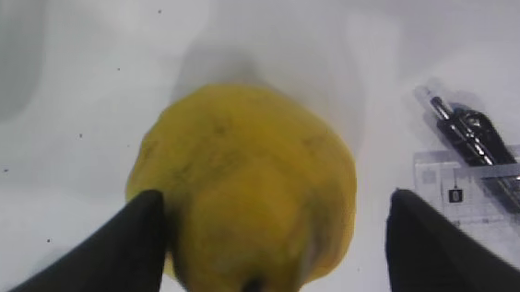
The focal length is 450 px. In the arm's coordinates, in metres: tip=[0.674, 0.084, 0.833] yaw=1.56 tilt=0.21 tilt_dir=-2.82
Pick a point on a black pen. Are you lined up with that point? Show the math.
Black pen: pixel (468, 132)
Where the gripper would land: (276, 223)
Error right in the image ≈ 0.066 m
Error up in the image ≈ 0.015 m
Image right, in the arm's axes = (cos(yaw), sin(yaw)) = (cos(1.56), sin(1.56)) = (0.011, 1.000)
Image up, in the arm's axes = (-sin(yaw), cos(yaw)) = (-1.000, 0.011)
Move = error right · image right + error up · image up = 0.066 · (0.011, 1.000) + 0.015 · (-1.000, 0.011) = (-0.014, 0.066) m
Goal = tip + move = (0.674, 0.084) + (-0.014, 0.066) = (0.660, 0.150) m
Length of the move = √((-0.014)² + 0.066²) = 0.067 m
Lined up (within 0.02 m)? 0.067 ≥ 0.02, so no
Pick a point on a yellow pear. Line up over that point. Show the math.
Yellow pear: pixel (254, 176)
Where the gripper would land: (276, 223)
Error right in the image ≈ -0.005 m
Error up in the image ≈ 0.016 m
Image right, in the arm's axes = (cos(yaw), sin(yaw)) = (cos(1.56), sin(1.56)) = (0.011, 1.000)
Image up, in the arm's axes = (-sin(yaw), cos(yaw)) = (-1.000, 0.011)
Move = error right · image right + error up · image up = -0.005 · (0.011, 1.000) + 0.016 · (-1.000, 0.011) = (-0.016, -0.005) m
Goal = tip + move = (0.674, 0.084) + (-0.016, -0.005) = (0.658, 0.079) m
Length of the move = √((-0.016)² + (-0.005)²) = 0.017 m
Already lined up (within 0.02 m)? 0.017 < 0.02, so yes
